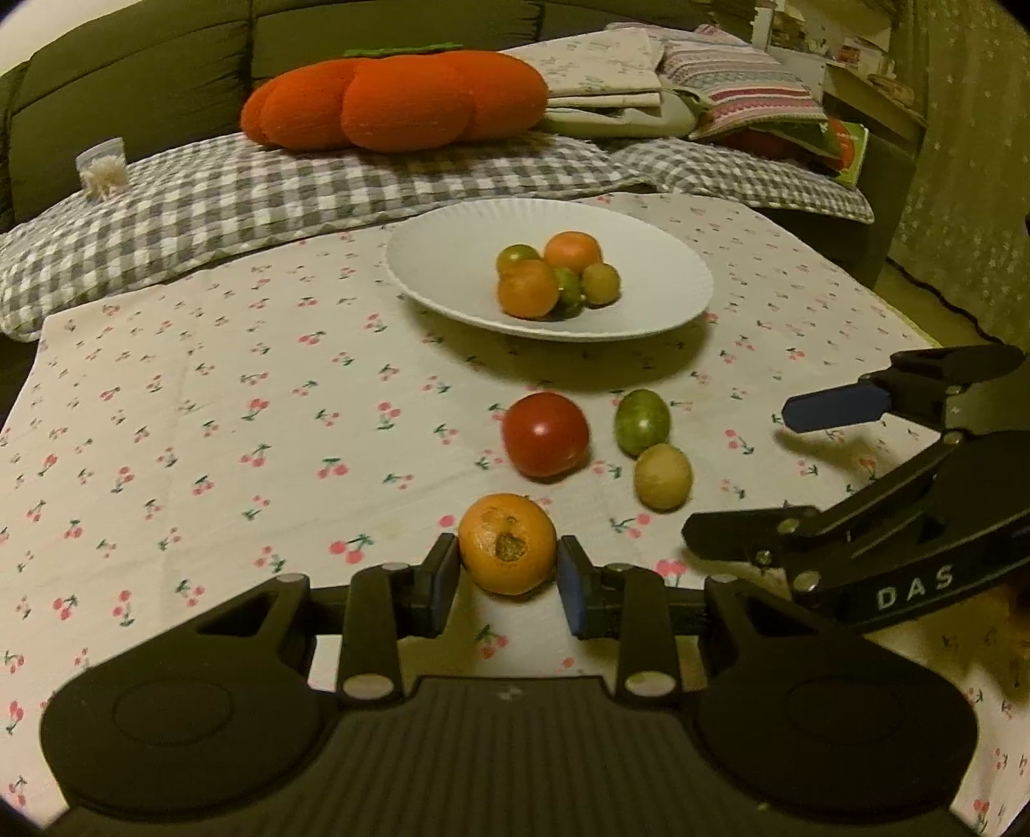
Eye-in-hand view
Input: The grey checked cushion located at <258, 194> would end up on which side, right or left, if the picture were turned through 180°?
Output: right
Input: Dragging a cursor across the photo from the left edge to the right edge, which would it pass first, the yellow-green fruit located at <662, 475> or the orange tangerine located at <507, 543>?
Output: the orange tangerine
